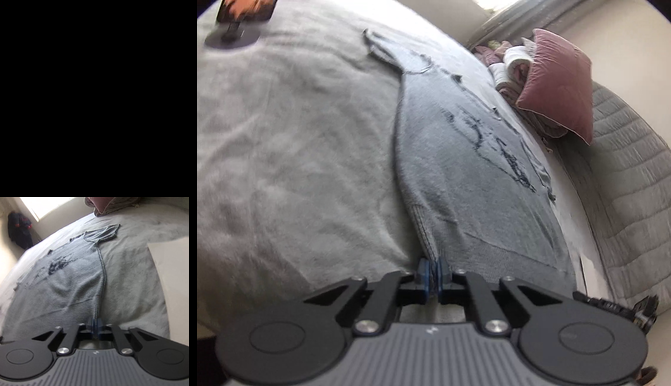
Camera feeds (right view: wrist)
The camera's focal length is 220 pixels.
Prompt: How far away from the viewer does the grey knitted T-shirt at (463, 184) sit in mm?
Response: The camera is 257 mm from the grey knitted T-shirt at (463, 184).

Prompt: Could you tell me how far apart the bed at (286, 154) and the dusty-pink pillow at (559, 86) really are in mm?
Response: The distance is about 1063 mm.

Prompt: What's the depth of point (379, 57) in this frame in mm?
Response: Looks like 290 mm.

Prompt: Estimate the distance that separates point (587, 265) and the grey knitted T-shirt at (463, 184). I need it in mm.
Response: 519 mm

